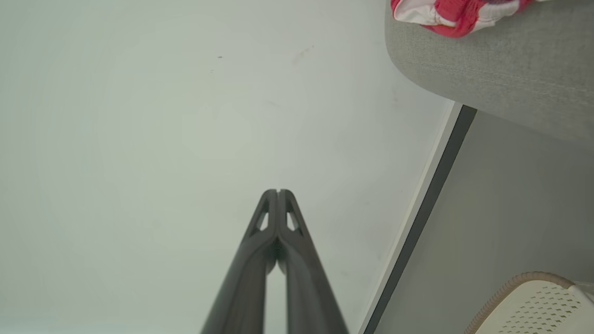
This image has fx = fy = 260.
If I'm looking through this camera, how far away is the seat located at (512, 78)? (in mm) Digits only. 198
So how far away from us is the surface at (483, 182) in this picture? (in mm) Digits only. 590
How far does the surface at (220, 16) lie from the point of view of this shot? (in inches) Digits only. 18.9
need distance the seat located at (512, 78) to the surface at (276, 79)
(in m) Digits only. 0.420
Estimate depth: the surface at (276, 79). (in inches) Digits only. 21.4
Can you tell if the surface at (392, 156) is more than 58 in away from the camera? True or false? false
